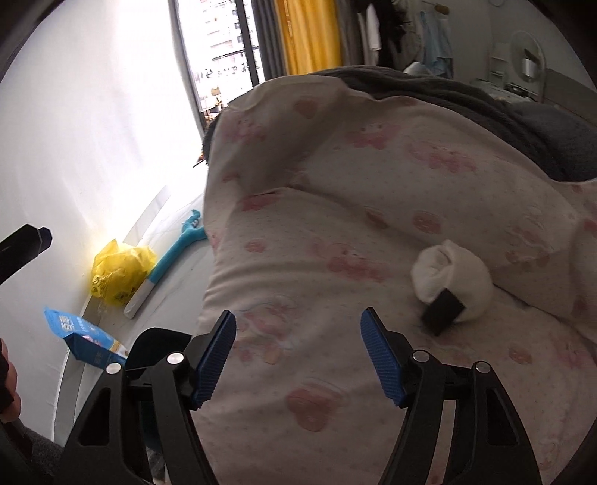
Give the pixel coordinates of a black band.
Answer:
(443, 311)

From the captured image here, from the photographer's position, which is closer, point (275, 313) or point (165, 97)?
point (275, 313)

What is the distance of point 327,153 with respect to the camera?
25.8 centimetres

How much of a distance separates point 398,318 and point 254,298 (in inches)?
4.51

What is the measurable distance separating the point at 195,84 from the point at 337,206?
2238 millimetres

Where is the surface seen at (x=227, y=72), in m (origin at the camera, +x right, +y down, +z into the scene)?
(-0.861, -2.204, 2.090)

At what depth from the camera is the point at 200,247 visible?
0.95 m

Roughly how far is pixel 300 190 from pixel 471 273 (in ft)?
0.73

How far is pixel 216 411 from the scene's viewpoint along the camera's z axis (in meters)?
0.12

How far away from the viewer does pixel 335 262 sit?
0.20 meters

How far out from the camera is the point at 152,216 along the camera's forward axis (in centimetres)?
121.8

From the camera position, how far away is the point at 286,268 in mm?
202

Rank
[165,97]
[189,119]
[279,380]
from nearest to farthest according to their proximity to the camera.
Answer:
[279,380] → [165,97] → [189,119]

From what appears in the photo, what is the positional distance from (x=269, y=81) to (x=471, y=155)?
24.6cm

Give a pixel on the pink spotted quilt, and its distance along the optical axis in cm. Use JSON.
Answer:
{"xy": [335, 231], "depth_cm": 23.8}

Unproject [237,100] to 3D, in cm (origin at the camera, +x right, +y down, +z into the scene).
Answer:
(-8.3, -20.9, 25.9)

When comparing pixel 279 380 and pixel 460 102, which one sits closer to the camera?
pixel 279 380

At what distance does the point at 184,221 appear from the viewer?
1.14 metres

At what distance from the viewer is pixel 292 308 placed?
0.17 meters
